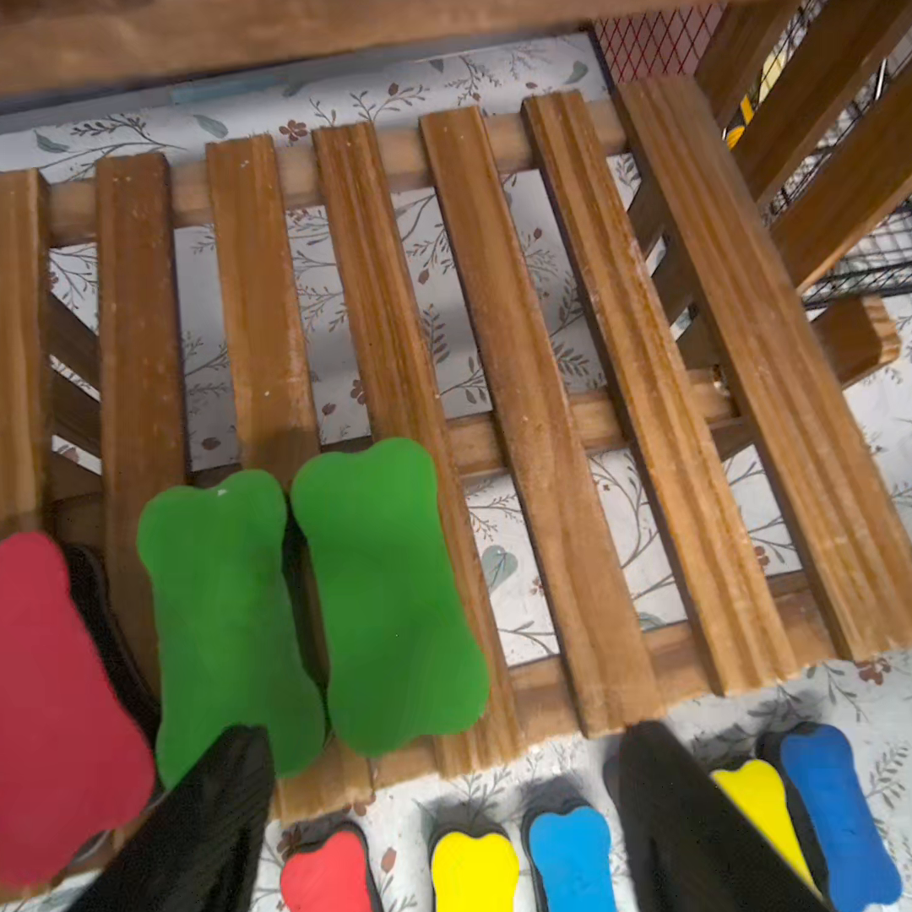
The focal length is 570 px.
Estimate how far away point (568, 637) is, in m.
0.160
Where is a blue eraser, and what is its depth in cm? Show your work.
Pixel: (568, 840)
Opposite edges: (537, 877), (609, 870)
Span in pixels = √((609 − 537)² + (877 − 870)²) = 72 px
Physical span ≈ 3.3 cm
Distance from the camera = focal length × physical span / span in pixels = 570 × 3.3 / 72 = 26.1 cm
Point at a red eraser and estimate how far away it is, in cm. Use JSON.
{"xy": [6, 654], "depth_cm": 13.4}
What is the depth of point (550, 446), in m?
0.175
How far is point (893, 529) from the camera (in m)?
0.175
